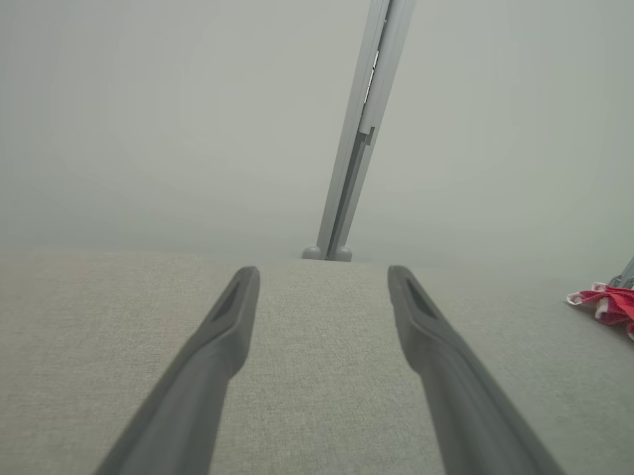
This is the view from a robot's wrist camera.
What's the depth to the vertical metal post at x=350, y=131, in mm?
608 mm

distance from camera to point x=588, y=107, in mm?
664 mm

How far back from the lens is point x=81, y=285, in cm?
26.9 cm

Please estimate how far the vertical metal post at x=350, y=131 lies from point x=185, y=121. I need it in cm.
28.5 cm

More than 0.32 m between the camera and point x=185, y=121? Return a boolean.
true

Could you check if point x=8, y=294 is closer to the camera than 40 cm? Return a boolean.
true

